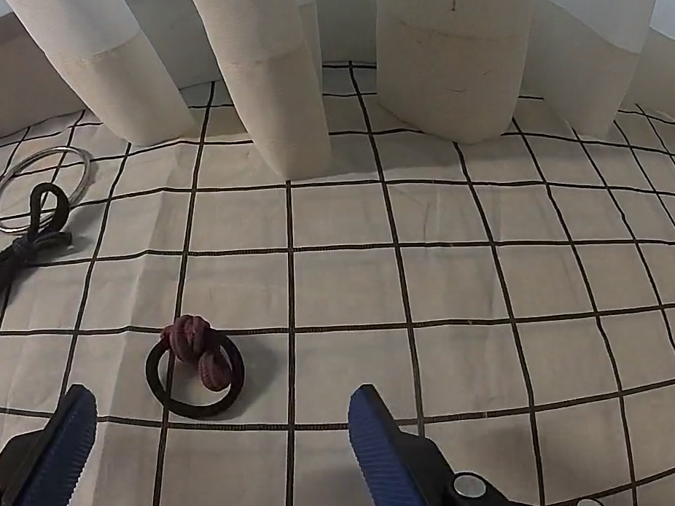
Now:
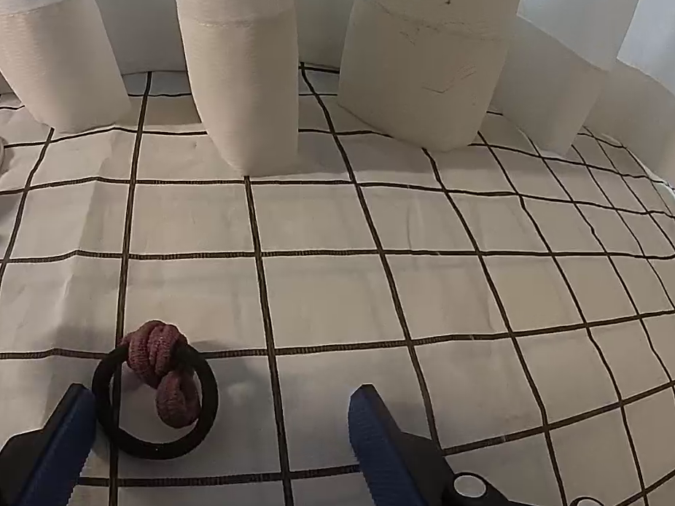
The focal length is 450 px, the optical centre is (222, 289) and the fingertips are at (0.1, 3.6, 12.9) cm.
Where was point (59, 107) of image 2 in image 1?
[132, 127]
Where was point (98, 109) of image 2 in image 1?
[164, 127]
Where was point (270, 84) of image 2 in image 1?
[293, 107]
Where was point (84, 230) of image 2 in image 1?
[154, 233]
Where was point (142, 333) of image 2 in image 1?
[178, 325]
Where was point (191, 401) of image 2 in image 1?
[224, 368]
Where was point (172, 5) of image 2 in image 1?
[208, 42]
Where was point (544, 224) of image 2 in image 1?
[569, 212]
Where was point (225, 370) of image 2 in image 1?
[255, 346]
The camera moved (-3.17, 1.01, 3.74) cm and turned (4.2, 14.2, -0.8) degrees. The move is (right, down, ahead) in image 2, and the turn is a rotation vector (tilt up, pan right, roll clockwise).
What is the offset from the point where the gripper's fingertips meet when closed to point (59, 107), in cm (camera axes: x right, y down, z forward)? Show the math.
Match in image 1: (132, 127)
Lens distortion: too large to triangulate
Estimated depth ≈ 19.1 cm
Right of the camera ≈ -7.8 cm
Down from the camera ≈ -8.6 cm
From the fingertips = (right, down, depth) - fingertips = (-7.8, -8.6, 19.1) - (0.1, 3.6, 12.9) = (-7.9, -12.2, 6.2) cm
Is that point where the fingertips would close? no
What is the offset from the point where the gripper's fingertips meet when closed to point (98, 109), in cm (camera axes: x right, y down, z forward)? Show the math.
Match in image 1: (164, 127)
Lens distortion: too large to triangulate
Estimated depth ≈ 19.7 cm
Right of the camera ≈ -5.9 cm
Down from the camera ≈ -8.6 cm
From the fingertips = (right, down, depth) - fingertips = (-5.9, -8.6, 19.7) - (0.1, 3.6, 12.9) = (-6.0, -12.2, 6.8) cm
Is that point where the fingertips would close? no
